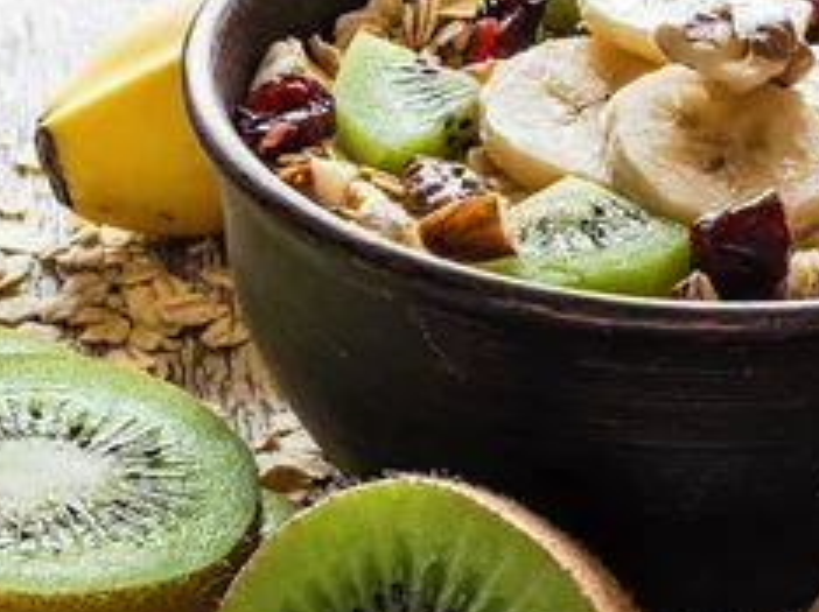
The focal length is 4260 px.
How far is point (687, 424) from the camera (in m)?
0.482
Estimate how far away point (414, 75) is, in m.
0.541
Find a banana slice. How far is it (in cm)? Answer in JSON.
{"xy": [719, 148], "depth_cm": 50.3}
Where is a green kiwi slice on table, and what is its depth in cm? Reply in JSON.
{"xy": [36, 501], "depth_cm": 52.1}
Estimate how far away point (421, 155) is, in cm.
52.8
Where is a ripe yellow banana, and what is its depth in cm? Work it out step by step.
Pixel: (134, 127)
Edge pixels: (124, 225), (145, 8)
Size in the image = sqrt((145 - 124)**2 + (225 - 8)**2) = 218 px
Physical size ~ 3.0 cm
Distance from the camera = focal length * physical size / size in the image = 4260 * 3.0 / 218 = 58.6 cm
